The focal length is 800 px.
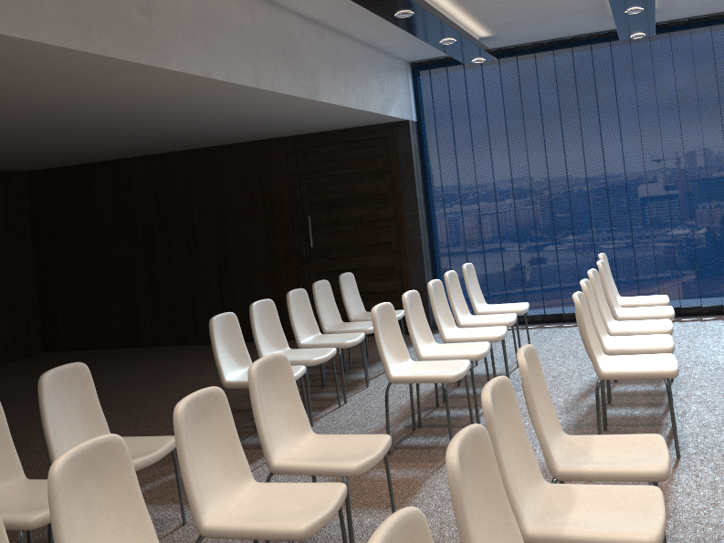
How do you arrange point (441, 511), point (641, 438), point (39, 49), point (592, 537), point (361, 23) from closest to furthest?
point (592, 537)
point (641, 438)
point (39, 49)
point (441, 511)
point (361, 23)

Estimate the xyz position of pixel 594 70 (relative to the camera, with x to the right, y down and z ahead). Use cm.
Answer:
(254, -218, 846)

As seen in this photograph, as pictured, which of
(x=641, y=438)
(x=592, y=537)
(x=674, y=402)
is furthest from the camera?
(x=674, y=402)

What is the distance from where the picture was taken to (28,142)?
300 inches

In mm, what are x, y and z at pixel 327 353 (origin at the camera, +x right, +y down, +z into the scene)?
(-259, 610, 6188)

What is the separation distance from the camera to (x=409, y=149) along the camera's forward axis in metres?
9.09

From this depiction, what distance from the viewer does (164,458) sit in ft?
18.4

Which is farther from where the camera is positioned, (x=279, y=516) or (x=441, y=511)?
(x=441, y=511)

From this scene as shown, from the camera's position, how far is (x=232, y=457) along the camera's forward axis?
11.1 feet

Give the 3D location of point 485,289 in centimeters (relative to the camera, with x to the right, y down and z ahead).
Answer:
(141, 20, 923)

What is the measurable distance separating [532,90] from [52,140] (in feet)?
16.5

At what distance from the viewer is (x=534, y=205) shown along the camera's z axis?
29.1ft

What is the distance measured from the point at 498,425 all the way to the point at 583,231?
6244 millimetres

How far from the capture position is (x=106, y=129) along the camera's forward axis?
7147mm

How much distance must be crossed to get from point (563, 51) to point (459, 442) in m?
7.21

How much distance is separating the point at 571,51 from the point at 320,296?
3939mm

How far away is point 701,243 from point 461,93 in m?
3.07

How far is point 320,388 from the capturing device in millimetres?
7163

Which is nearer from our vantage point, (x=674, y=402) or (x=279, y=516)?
(x=279, y=516)

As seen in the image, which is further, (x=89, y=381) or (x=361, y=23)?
(x=361, y=23)

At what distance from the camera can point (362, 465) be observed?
11.6ft

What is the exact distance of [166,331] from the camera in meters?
10.5

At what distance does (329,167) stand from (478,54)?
8.21 ft
